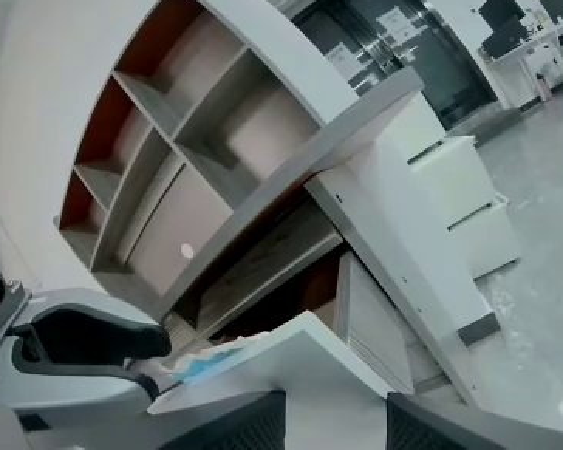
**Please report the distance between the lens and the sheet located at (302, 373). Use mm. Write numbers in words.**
eighty-three millimetres

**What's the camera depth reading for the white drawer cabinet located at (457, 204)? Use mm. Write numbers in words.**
six hundred eighty-seven millimetres

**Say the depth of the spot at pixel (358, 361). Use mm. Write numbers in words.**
seventy-nine millimetres

